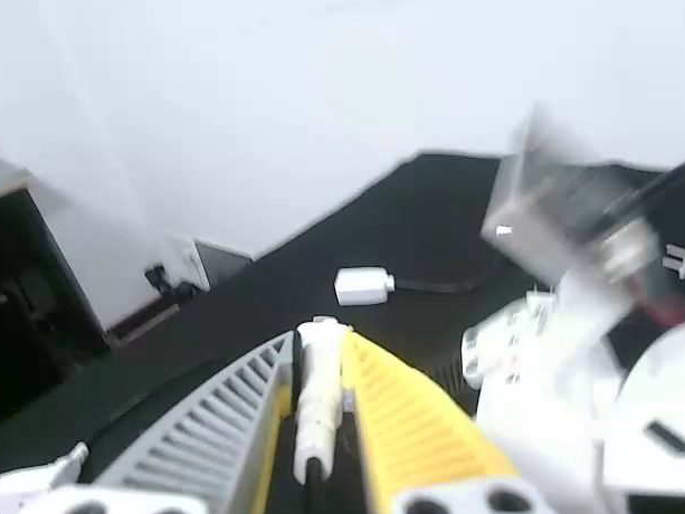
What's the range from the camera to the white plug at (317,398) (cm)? 11.7
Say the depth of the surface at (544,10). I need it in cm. 64.0
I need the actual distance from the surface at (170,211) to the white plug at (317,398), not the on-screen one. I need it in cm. 156.8
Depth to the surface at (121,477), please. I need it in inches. 3.0
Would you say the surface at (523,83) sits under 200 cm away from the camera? yes
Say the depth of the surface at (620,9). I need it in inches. 23.2
